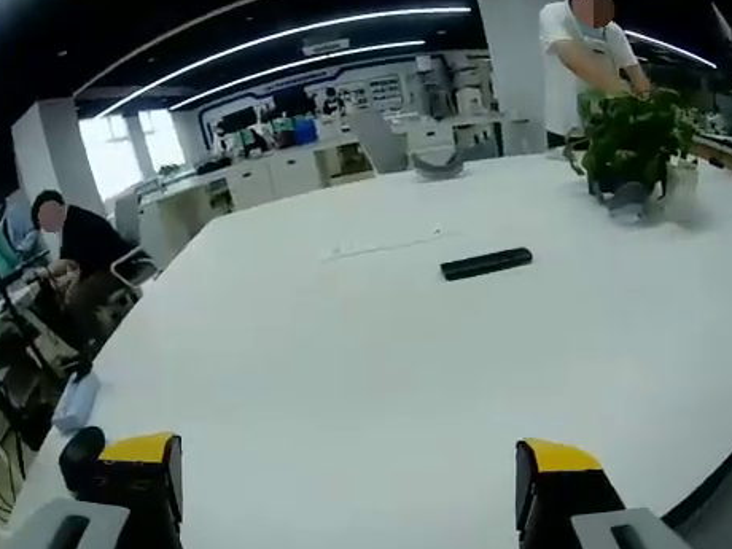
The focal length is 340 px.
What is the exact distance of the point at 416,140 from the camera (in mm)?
2567

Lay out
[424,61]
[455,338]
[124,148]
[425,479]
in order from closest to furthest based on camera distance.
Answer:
[425,479]
[455,338]
[124,148]
[424,61]

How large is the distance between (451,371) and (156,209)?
3.275 meters

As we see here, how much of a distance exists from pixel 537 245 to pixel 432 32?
596.6 cm

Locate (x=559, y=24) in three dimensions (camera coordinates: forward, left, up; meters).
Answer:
(0.879, -0.771, 0.972)

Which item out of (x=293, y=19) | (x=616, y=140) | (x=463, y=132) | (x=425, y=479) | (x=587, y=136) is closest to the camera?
(x=425, y=479)

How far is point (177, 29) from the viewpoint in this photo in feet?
8.948

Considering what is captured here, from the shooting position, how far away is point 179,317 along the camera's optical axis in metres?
0.560

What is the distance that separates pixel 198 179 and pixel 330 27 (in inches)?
136.32

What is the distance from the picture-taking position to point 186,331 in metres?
0.511

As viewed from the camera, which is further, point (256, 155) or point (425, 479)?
point (256, 155)

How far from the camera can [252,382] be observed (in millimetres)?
379

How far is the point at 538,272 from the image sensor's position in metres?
0.461

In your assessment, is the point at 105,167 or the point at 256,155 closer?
the point at 256,155

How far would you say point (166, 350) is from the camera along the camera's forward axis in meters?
0.469

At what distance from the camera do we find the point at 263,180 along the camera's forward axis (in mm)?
2619

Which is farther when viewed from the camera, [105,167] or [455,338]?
[105,167]

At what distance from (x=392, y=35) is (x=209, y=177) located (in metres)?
4.274

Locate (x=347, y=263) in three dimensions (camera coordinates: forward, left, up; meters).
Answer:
(0.616, 0.033, 0.020)

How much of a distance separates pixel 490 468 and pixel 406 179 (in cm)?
97.2

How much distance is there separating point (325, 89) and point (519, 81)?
11.459 ft

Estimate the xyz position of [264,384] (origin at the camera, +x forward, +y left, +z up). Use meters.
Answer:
(0.373, 0.119, -0.131)

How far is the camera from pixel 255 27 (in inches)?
134.94
